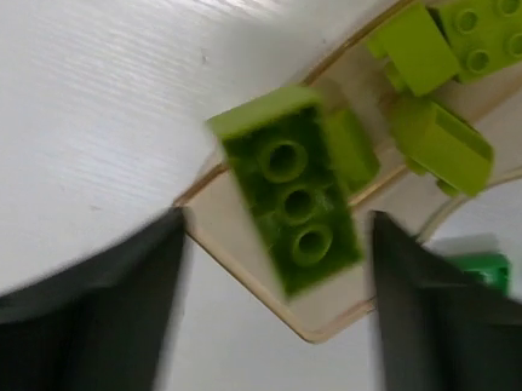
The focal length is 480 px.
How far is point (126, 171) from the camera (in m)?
0.231
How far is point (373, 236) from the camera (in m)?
0.131
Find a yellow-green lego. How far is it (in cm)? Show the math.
Pixel: (436, 141)
Endpoints: (420, 173), (458, 116)
Apparent size = sqrt((458 - 420)^2 + (173 - 116)^2) = 69 px
True size ≈ 2.4 cm
Depth = focal length * true size / apparent size = 480 * 2.4 / 69 = 16.7 cm
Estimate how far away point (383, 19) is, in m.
0.174
